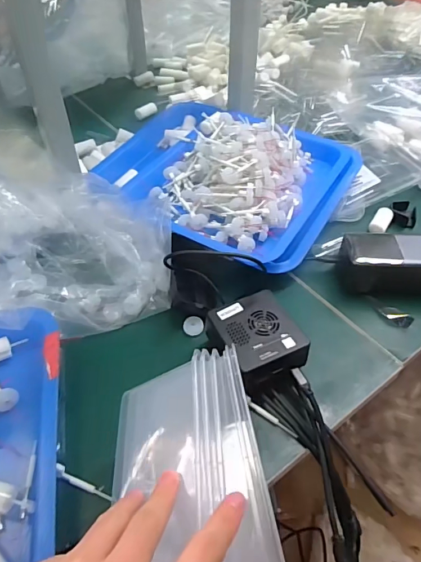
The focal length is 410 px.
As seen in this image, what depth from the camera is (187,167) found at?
572mm

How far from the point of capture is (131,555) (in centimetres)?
18.4

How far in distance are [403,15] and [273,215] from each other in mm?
860

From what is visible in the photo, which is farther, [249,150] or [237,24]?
[237,24]

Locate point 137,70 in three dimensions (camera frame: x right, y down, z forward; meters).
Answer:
(-0.158, -0.452, 0.867)

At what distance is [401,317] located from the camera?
0.452m

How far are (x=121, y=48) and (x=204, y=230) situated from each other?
2.023ft

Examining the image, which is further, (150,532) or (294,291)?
(294,291)

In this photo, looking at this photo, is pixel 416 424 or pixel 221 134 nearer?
pixel 221 134

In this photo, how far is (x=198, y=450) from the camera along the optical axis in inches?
11.37

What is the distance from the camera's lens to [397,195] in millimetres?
587

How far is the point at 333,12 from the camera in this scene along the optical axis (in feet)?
3.438

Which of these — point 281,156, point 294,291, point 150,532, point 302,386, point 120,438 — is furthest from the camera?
point 281,156

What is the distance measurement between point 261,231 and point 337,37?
73.7 cm

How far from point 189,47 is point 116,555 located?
989 mm

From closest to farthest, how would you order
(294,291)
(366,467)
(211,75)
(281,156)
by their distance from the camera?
1. (294,291)
2. (281,156)
3. (211,75)
4. (366,467)

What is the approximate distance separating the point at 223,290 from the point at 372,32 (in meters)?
0.899

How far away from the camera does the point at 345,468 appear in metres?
1.080

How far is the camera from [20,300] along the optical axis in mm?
429

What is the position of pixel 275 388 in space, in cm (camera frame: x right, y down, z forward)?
(6.0, 10.0, 39.6)

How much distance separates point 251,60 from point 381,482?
87.6 centimetres

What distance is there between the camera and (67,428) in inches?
14.91

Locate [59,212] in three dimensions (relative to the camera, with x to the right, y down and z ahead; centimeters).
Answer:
(-19.0, -8.8, 51.4)
